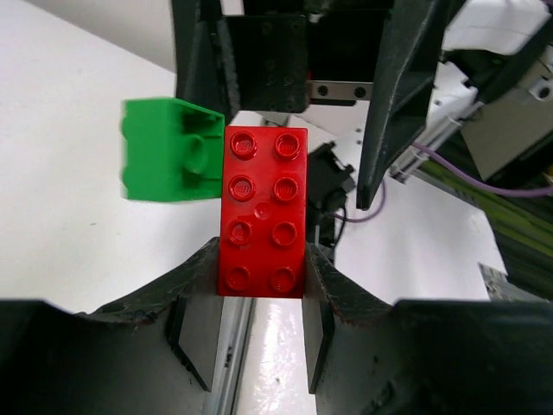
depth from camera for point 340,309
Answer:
~74 mm.
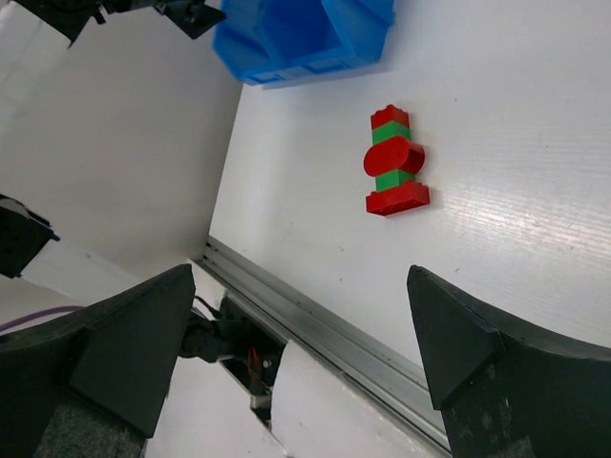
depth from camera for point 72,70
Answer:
~636 mm.
